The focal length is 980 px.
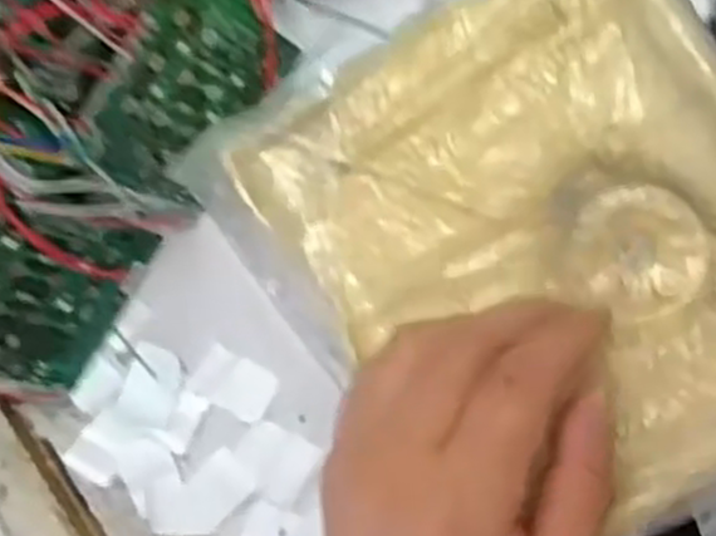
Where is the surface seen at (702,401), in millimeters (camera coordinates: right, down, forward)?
(112, 43, 309)

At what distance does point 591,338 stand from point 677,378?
1.96 inches

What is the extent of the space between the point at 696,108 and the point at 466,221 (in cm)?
8.0

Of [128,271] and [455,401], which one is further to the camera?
[128,271]

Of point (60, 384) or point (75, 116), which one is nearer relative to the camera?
point (75, 116)

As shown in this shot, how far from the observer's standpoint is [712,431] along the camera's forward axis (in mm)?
304

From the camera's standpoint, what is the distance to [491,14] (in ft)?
1.044

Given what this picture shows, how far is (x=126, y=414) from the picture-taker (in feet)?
1.218

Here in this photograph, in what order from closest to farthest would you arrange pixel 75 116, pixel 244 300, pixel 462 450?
pixel 462 450
pixel 75 116
pixel 244 300

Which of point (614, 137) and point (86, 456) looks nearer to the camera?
point (614, 137)

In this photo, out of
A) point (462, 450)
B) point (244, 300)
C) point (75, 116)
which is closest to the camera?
point (462, 450)

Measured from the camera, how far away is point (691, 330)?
31.1 centimetres

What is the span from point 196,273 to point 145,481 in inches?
3.19

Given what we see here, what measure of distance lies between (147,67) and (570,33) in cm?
13.2

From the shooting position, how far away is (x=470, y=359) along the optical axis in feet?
0.894

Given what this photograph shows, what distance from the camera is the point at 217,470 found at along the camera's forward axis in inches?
14.30

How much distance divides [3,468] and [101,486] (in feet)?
0.114

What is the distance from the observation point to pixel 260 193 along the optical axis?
0.326 meters

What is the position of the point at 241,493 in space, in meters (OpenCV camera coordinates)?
(-0.043, 0.084, 0.362)

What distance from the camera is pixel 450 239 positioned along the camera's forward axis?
0.320 meters

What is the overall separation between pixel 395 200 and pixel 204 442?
118mm

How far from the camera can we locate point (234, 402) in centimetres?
36.1

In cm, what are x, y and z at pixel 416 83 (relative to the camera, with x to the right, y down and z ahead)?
(1.9, -6.0, 32.2)
